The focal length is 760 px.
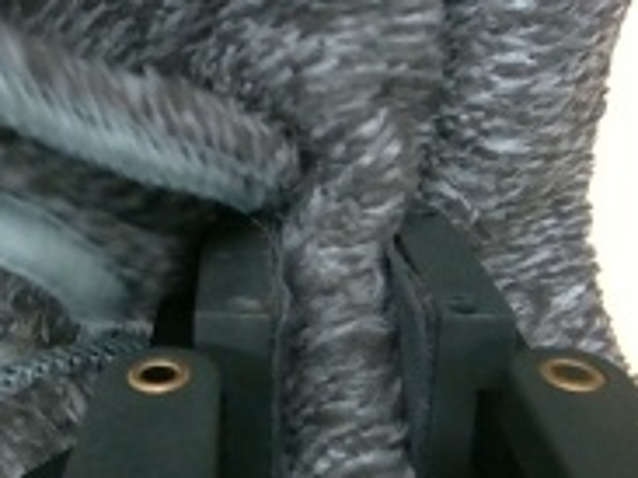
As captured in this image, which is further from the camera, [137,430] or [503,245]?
[503,245]

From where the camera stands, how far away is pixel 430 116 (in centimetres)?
9.8

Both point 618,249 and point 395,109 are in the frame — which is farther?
point 618,249

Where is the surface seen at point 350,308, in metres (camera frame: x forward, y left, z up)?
(0.089, -0.003, -0.008)

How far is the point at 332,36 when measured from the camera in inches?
3.45

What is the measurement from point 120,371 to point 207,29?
40 mm

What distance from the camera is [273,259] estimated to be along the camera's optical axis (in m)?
0.088

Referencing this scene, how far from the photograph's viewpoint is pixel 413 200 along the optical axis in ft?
0.341

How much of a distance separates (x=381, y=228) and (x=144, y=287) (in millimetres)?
30

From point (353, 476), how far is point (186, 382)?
0.025 metres

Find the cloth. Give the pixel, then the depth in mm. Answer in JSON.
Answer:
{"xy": [214, 15], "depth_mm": 85}

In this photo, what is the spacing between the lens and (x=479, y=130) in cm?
10.3

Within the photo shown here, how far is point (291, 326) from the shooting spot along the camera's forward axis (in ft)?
0.291

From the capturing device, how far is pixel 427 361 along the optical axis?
8.0 cm

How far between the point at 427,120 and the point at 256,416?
0.144 ft

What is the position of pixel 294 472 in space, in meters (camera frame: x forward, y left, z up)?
(0.084, 0.003, -0.025)

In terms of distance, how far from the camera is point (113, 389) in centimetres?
6.8

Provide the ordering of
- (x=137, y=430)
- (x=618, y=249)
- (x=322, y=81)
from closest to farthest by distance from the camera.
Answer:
1. (x=137, y=430)
2. (x=322, y=81)
3. (x=618, y=249)
